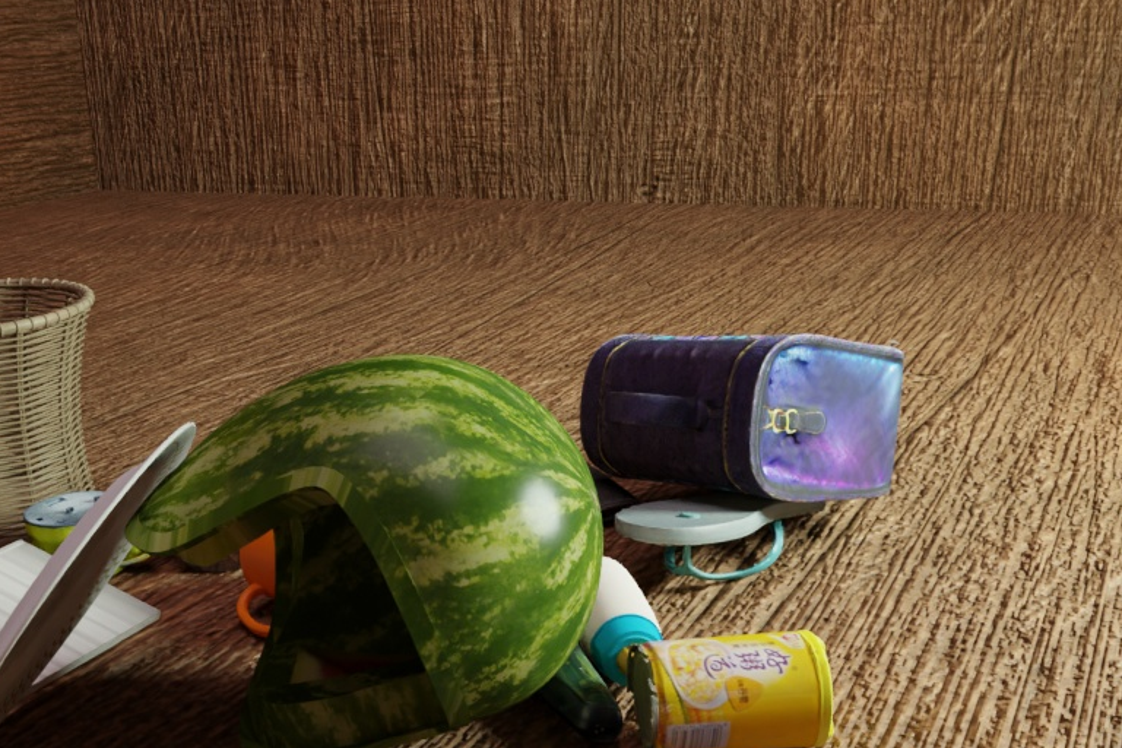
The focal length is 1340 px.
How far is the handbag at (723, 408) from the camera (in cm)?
106.6
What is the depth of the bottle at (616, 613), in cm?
86.6
